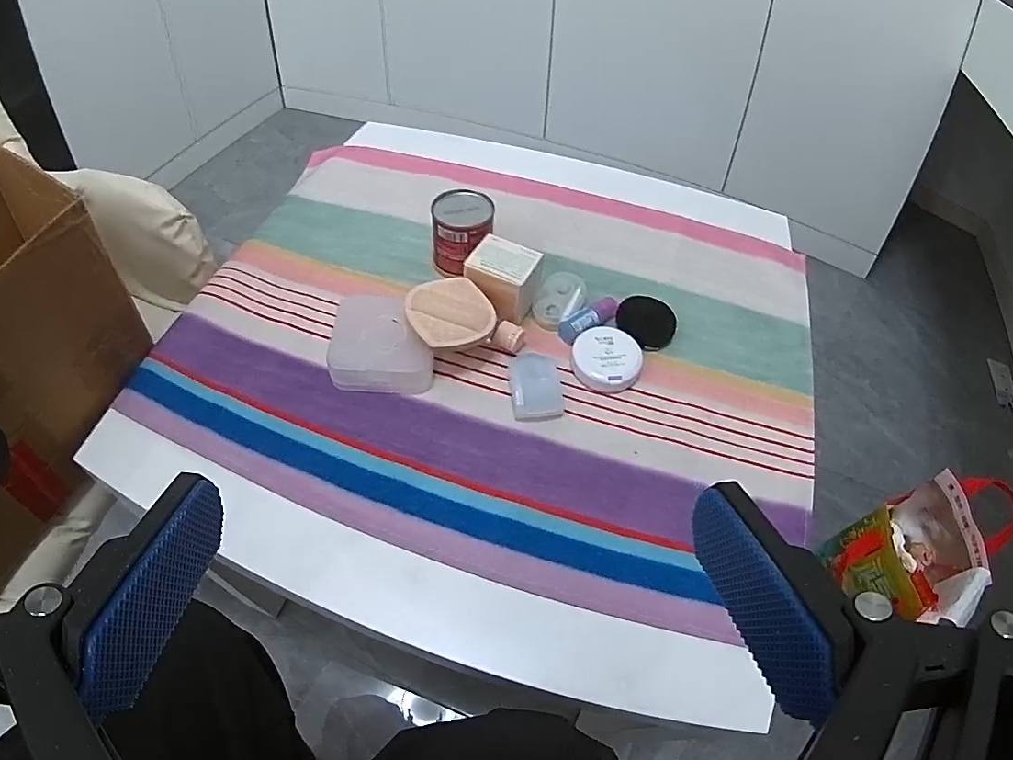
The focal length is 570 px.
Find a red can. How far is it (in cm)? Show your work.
Location: (463, 232)
Edges: (433, 233), (492, 230)
Apparent size = √((492 − 433)² + (233 − 230)²) = 59 px
Physical size ≈ 5.0 cm
Distance = focal length × physical size ÷ apparent size = 570 × 5.0 ÷ 59 = 48.3 cm
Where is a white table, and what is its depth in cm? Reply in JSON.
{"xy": [415, 623], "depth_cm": 31.3}
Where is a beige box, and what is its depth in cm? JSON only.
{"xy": [504, 276], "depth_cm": 44.2}
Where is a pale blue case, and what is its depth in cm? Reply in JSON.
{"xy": [536, 386], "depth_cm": 41.5}
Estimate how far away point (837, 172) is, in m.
1.040
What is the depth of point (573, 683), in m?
0.283
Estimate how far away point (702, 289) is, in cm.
50.0
